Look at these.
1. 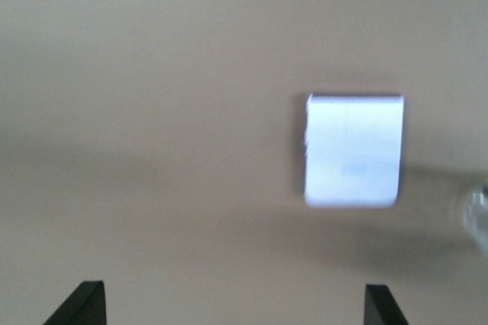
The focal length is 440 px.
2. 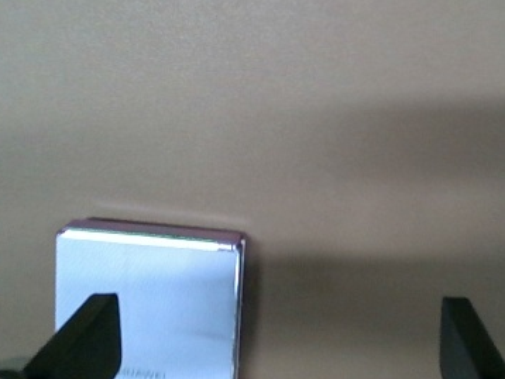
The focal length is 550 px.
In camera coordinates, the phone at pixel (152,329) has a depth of 21.3 cm.
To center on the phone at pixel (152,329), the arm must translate left.
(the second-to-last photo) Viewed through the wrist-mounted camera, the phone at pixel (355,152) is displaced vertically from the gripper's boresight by 2.4 cm up.
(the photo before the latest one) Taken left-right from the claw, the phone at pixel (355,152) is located 8.0 cm right.
